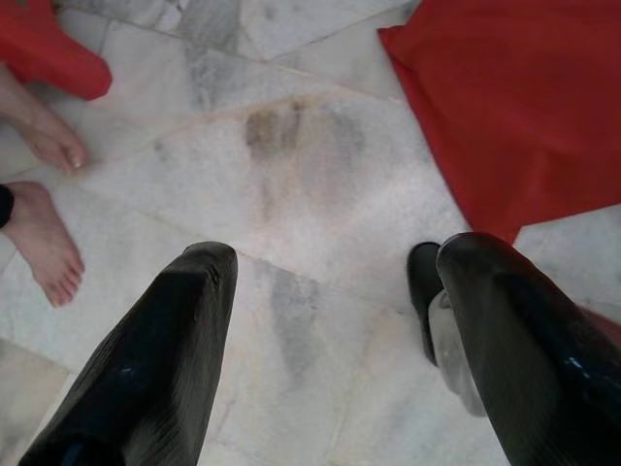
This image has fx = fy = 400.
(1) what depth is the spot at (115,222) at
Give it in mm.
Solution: About 707mm
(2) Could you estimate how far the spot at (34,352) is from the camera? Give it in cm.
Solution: About 73.5cm
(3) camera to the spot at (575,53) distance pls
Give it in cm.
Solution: About 36.4cm
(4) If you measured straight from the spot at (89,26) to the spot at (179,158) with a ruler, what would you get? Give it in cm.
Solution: About 31.1cm
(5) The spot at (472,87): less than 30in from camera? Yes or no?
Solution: Yes
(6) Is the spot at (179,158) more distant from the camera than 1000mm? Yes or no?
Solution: No
